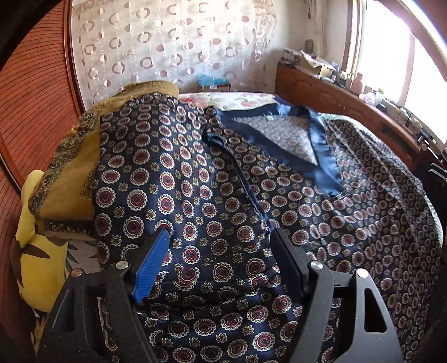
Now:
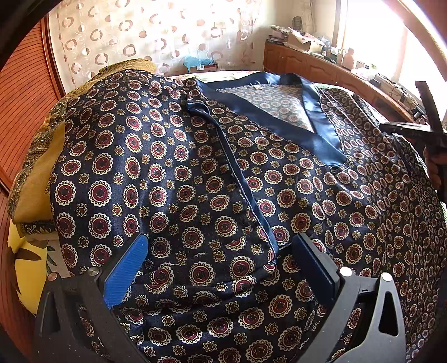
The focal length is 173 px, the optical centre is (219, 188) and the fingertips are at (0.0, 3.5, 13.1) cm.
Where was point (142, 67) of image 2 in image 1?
[168, 91]
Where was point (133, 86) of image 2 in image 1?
[163, 111]
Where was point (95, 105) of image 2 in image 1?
[130, 124]
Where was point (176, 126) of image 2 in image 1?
[198, 152]
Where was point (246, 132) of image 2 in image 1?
[258, 161]
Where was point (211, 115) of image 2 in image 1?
[228, 145]
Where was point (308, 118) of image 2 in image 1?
[312, 150]
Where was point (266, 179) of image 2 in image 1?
[273, 202]
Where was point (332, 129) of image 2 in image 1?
[333, 161]
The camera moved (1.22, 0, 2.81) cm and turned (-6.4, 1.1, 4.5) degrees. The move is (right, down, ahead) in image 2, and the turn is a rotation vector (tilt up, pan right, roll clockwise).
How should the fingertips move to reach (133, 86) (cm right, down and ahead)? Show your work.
In image 1: (163, 111)
Lens distortion: too large to triangulate
Depth by eye ≈ 13.6 cm
Right of the camera ≈ -8.7 cm
Down from the camera ≈ -10.2 cm
From the fingertips = (right, down, depth) - fingertips = (-8.7, -10.2, 13.6) - (0.0, 3.5, 13.1) = (-8.7, -13.7, 0.5) cm
Would the fingertips close on that exact spot? no
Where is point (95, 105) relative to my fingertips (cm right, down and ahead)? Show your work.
In image 1: (130, 124)
Lens distortion: too large to triangulate
Depth by eye ≈ 11.0 cm
Right of the camera ≈ -11.0 cm
Down from the camera ≈ -7.3 cm
From the fingertips = (right, down, depth) - fingertips = (-11.0, -7.3, 11.0) - (0.0, 3.5, 13.1) = (-11.0, -10.8, -2.1) cm
Would the fingertips close on that exact spot? no
